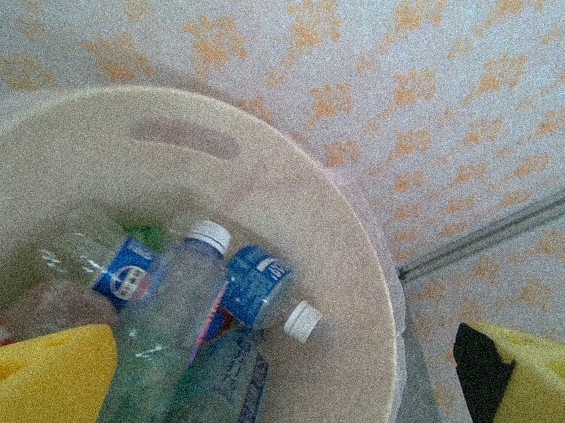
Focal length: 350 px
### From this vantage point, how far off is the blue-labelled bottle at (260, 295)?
11.0 inches

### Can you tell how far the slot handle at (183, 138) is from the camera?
11.0 inches

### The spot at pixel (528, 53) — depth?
14.3 inches

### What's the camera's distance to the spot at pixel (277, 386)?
12.1 inches

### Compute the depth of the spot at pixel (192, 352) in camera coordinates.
9.4 inches

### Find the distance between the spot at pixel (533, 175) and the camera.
21.9 inches

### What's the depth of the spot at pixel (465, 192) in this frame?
22.9 inches

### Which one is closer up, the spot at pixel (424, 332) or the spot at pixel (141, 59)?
the spot at pixel (141, 59)

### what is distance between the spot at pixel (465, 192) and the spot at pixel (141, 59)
20.7 inches

